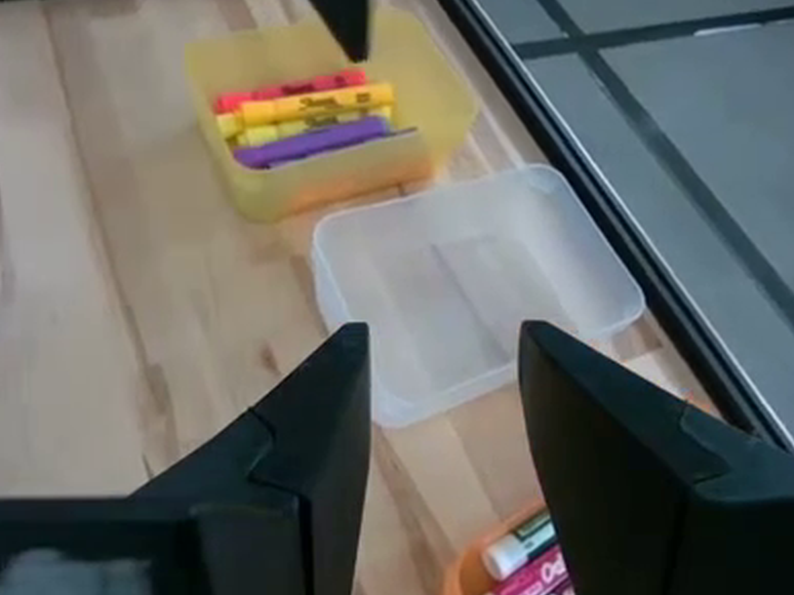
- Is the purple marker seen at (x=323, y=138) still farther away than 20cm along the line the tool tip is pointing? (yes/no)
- yes
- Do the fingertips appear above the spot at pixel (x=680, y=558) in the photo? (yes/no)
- Yes.
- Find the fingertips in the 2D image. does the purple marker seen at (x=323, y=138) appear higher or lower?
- The purple marker seen at (x=323, y=138) is higher in the 2D image.
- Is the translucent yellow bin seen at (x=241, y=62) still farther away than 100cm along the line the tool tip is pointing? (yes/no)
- no
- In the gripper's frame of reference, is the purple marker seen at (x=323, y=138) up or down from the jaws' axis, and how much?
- Shift 2in down.
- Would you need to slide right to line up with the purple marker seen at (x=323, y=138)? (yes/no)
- no
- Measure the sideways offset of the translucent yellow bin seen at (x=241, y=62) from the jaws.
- That's 5in to the left.
